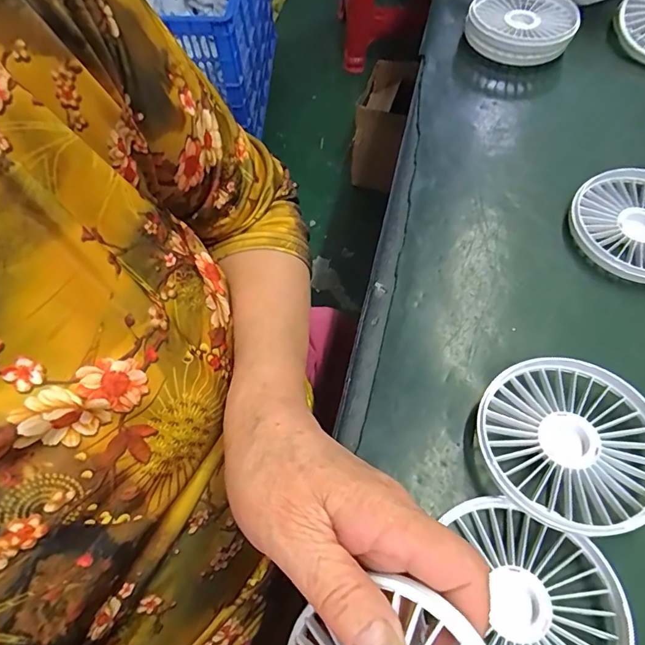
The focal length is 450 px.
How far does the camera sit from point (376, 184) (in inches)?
48.36

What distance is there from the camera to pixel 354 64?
1.45 meters

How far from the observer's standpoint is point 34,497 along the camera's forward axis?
0.17 metres

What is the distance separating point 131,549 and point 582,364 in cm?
24.5

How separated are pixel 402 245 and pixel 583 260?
0.12 meters

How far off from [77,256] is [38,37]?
0.07 metres

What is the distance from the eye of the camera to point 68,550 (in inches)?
7.22

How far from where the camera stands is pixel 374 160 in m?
1.17

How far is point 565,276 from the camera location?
0.29 metres

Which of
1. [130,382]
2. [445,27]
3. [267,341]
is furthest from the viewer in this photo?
[445,27]

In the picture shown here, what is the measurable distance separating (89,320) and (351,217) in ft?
4.13

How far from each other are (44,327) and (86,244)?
0.04m

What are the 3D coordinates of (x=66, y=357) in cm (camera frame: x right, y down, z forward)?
(-9.9, 1.4, 17.5)

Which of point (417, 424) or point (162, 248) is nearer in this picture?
point (162, 248)

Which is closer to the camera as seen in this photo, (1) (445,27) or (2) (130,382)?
(2) (130,382)

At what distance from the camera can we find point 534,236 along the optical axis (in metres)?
0.30

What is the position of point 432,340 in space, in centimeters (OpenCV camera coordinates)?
(6.7, 1.2, 26.8)

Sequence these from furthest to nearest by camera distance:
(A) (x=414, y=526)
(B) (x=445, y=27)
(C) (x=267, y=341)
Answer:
1. (B) (x=445, y=27)
2. (C) (x=267, y=341)
3. (A) (x=414, y=526)

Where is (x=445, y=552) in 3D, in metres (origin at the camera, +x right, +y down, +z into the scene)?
(0.045, 0.083, 0.156)

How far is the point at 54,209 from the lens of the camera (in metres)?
0.16

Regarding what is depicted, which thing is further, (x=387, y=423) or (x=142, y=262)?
(x=387, y=423)

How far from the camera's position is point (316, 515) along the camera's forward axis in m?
0.16
